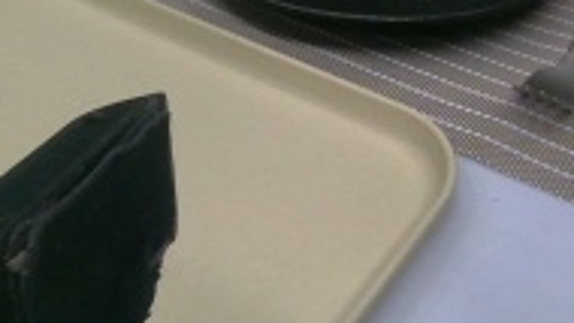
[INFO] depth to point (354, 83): 26.7 cm
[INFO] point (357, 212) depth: 21.4 cm
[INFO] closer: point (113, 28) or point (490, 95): point (490, 95)
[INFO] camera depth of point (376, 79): 26.8 cm
